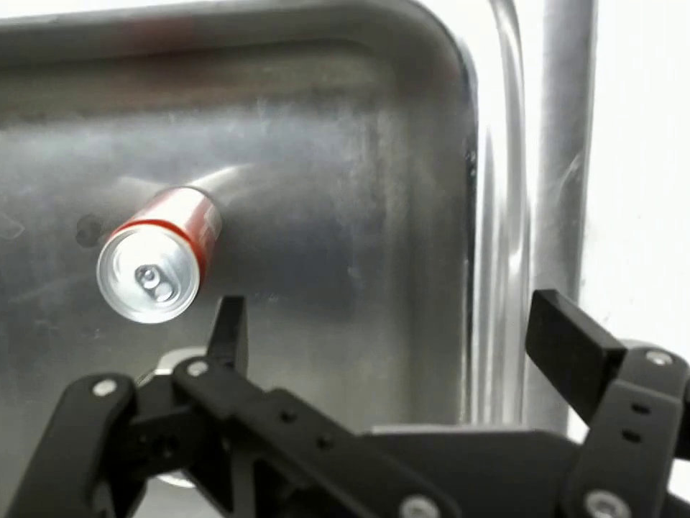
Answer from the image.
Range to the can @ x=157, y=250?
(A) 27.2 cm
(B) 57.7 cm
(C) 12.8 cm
(A)
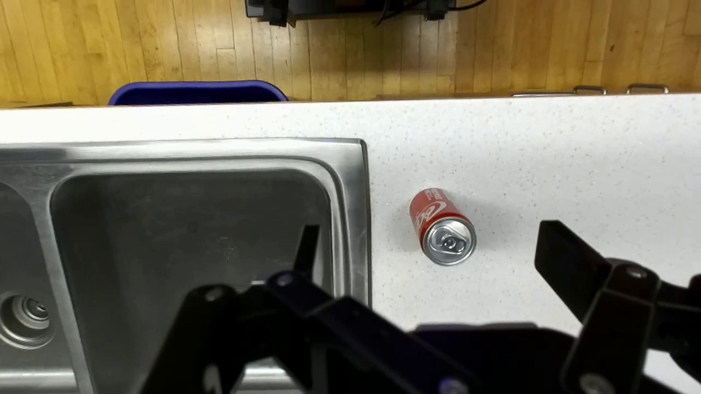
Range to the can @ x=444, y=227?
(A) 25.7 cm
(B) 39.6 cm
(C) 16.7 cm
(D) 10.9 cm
(B)
